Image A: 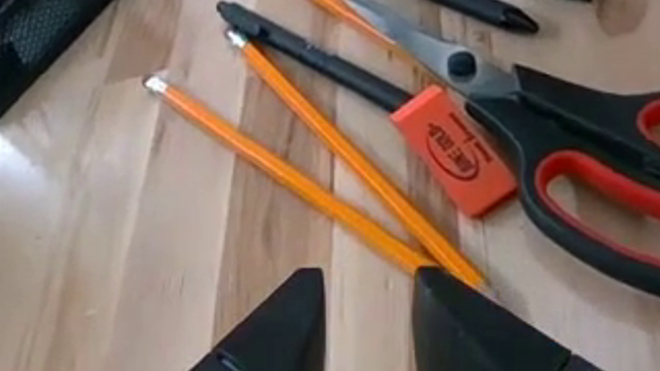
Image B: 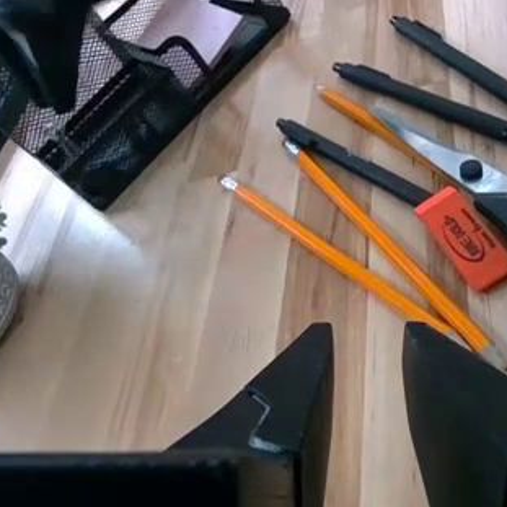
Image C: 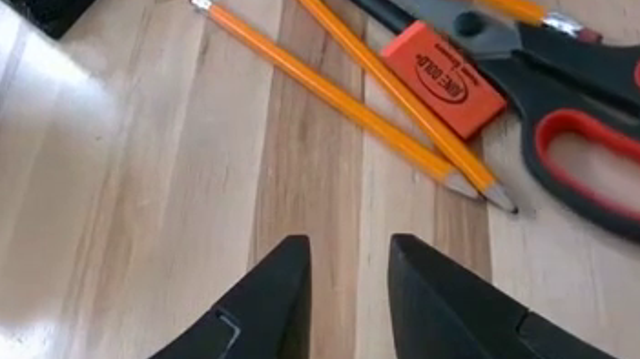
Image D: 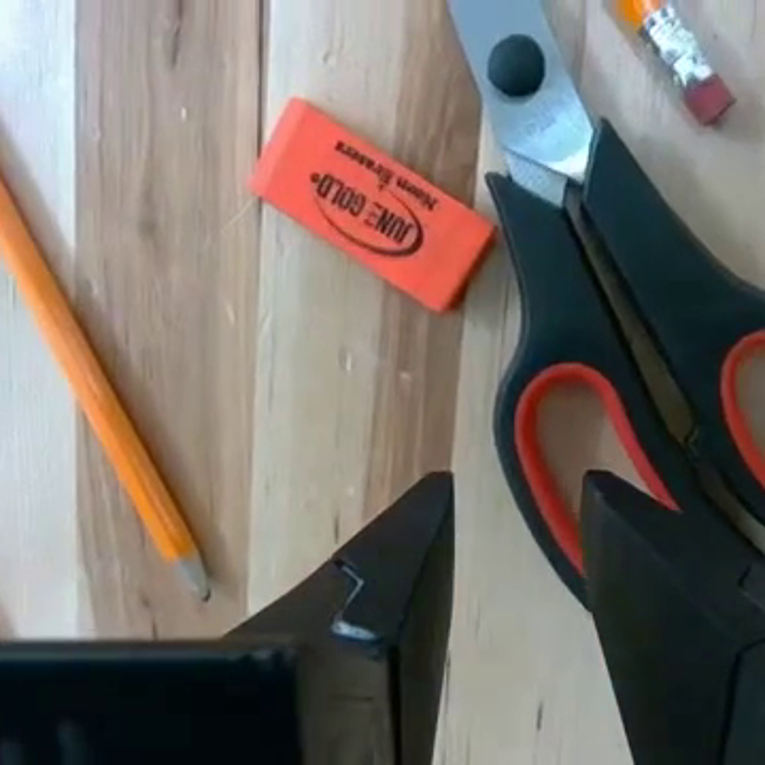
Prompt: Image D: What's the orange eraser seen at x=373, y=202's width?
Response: That'd be about 1.9 centimeters.

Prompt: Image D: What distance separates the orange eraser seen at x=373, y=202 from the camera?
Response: Roughly 12.9 centimeters from the viewpoint.

